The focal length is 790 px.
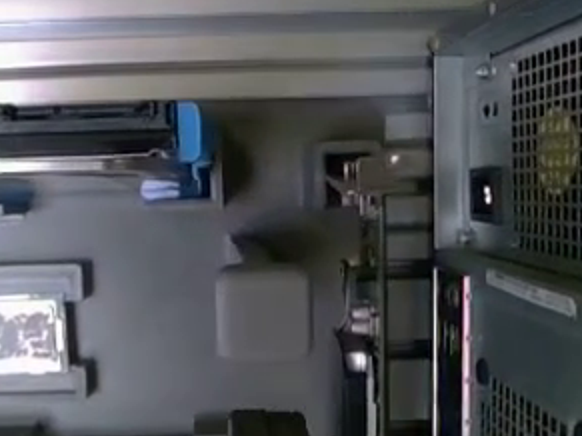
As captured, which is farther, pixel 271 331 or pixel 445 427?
pixel 445 427

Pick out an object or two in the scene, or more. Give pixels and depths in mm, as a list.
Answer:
- small square chip (23, 331): 348 mm

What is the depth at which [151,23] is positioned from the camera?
1.208 feet

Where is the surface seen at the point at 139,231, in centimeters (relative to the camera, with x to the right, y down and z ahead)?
(-7.1, 0.6, 36.2)

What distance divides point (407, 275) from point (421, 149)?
0.198 feet

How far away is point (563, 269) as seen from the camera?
27.9 centimetres

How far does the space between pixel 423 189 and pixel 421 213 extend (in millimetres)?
11

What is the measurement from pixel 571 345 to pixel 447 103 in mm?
159

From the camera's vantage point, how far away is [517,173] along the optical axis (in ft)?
1.047

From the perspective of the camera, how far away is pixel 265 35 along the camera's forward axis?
14.73 inches

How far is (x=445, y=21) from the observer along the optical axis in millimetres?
382

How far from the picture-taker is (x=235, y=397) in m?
0.371

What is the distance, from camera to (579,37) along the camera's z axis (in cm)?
26.6

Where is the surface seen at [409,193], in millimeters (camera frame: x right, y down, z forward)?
(55, -12, 384)

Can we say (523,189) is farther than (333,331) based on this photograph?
No

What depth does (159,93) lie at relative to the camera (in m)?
0.370

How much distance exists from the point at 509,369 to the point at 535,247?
47 millimetres
